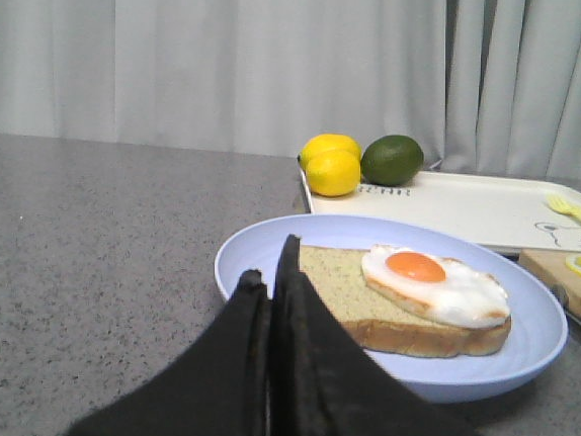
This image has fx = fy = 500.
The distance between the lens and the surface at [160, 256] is 404 mm.
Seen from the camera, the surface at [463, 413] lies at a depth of 269 mm.
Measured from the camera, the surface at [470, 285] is 329 mm away.
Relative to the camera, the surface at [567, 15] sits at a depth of 735 mm.
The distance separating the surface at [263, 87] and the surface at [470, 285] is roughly 512 mm.
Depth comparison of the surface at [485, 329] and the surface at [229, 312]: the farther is the surface at [485, 329].
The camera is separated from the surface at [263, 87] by 751 mm.
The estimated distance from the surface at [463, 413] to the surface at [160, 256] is 248 mm.
